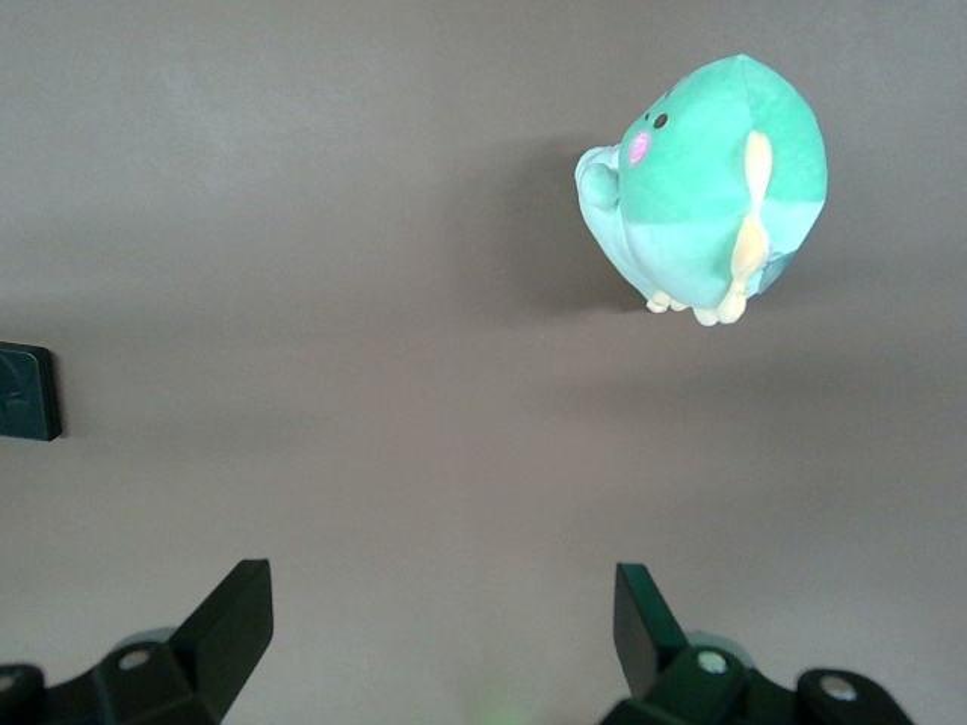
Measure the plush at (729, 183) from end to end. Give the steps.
Real size ≈ 15.3 cm
Edge pixels: (618, 268), (814, 119)
Apparent size = √((814 - 618)² + (268 - 119)²) = 246 px
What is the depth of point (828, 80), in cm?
42.1
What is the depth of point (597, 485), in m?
0.526
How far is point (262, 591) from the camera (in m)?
0.143
